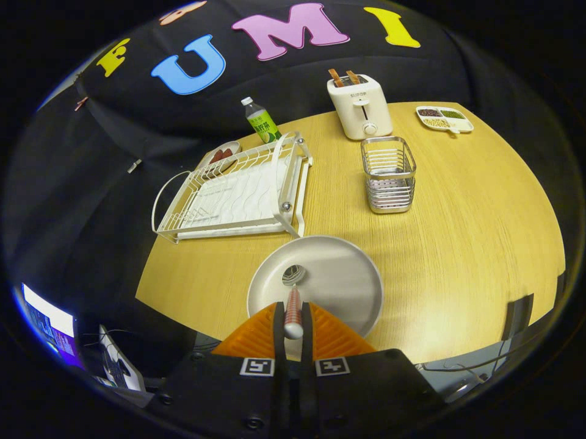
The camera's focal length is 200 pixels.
Prompt: Okay, how far behind the wood-grain table at pixel (467, 231) does the surface at (218, 205) sit (centimetres)? Leave out the unit.
Response: 29.7

Prompt: Okay, how far behind the plate at pixel (339, 280) does the cream toaster at pixel (359, 107) sit (centimetres)? Leave out the unit.
Response: 8.6

Prompt: Okay, how far behind the surface at (385, 353) does the surface at (349, 109) sit (centimetres)? Leave out the unit.
Response: 30.0

Prompt: Okay, how far behind the surface at (317, 253) does the surface at (180, 306) sit (centimetres)? Leave out the unit.
Response: 6.9

Prompt: Okay, how far behind the surface at (253, 321) does the surface at (416, 132) sit (centimetres)? Leave out the unit.
Response: 27.2

